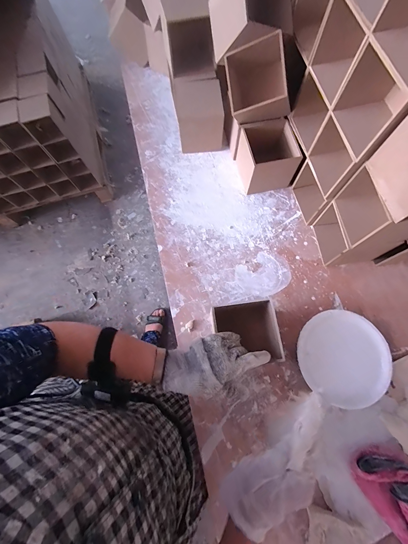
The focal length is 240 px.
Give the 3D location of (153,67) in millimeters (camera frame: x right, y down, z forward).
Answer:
(-154, -618, 734)

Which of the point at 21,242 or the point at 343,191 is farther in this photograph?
the point at 21,242

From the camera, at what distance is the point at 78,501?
182 millimetres

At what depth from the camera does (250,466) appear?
0.30m

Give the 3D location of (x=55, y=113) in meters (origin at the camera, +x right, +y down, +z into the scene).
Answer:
(-0.624, -0.666, 1.017)

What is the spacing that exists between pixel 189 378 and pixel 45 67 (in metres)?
1.33

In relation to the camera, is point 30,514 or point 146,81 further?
point 146,81

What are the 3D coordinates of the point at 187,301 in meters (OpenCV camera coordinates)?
(-0.038, 0.068, 0.549)

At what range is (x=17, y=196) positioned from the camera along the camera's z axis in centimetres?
123.8

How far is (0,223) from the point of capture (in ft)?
4.69

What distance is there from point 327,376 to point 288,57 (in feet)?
2.08

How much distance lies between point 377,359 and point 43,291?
1473 mm

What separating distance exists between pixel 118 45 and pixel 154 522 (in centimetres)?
104.7

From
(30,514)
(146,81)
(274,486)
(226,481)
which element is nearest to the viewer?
(30,514)

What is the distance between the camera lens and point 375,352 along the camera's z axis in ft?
1.52

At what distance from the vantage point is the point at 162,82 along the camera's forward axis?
73.8 centimetres

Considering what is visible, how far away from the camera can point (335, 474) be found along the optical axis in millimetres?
448

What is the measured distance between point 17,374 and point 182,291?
1.104 ft

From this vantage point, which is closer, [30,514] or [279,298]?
[30,514]

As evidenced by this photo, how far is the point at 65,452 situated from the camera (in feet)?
0.67

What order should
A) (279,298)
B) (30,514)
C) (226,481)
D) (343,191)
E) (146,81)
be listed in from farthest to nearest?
(146,81), (279,298), (343,191), (226,481), (30,514)

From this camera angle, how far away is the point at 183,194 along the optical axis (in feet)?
2.07

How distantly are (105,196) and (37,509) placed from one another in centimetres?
145.4
